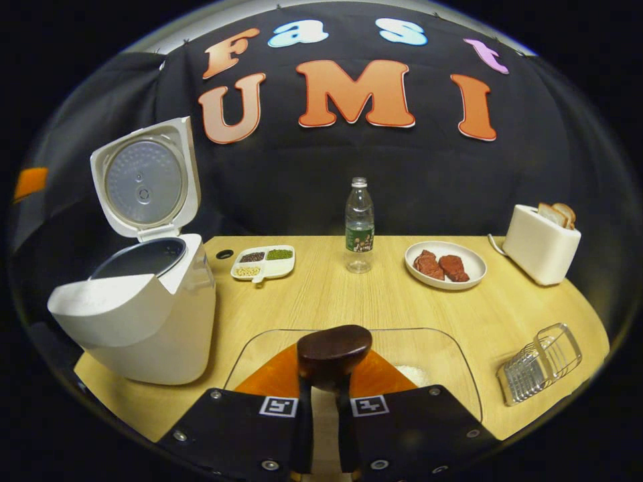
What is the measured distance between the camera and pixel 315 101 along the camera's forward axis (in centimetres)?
56.1

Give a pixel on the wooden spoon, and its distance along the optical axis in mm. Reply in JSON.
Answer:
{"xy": [333, 348], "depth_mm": 85}

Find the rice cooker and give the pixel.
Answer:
(139, 314)

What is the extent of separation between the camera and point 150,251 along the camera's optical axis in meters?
0.35

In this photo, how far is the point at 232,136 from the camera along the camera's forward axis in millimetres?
671

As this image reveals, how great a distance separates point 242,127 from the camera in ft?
2.13

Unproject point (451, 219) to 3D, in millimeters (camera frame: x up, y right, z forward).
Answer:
(90, 472, 684)

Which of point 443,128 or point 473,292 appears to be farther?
point 443,128

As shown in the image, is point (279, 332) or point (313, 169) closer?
point (279, 332)

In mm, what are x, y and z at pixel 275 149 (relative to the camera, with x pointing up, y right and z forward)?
(363, -160, 682)

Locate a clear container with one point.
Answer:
(461, 374)

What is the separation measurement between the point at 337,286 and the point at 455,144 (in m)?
0.64

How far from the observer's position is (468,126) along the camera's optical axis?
50.6 centimetres

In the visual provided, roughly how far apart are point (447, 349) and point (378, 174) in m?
0.60

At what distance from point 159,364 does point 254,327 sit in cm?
20.9

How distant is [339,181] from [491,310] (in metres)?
0.62

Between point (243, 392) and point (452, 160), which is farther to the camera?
point (452, 160)

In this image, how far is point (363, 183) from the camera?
0.43 metres

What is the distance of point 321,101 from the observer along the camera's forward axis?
559 millimetres

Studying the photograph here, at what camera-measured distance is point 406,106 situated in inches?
20.49
